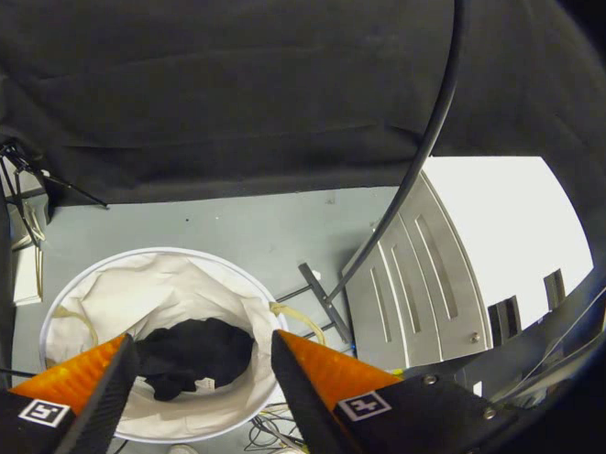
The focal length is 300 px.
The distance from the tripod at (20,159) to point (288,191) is one thousand forty-four millimetres.
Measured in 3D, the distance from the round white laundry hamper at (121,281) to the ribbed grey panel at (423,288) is six hundred twelve millimetres.
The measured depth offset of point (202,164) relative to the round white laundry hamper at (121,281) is four hundred seventy-six millimetres.
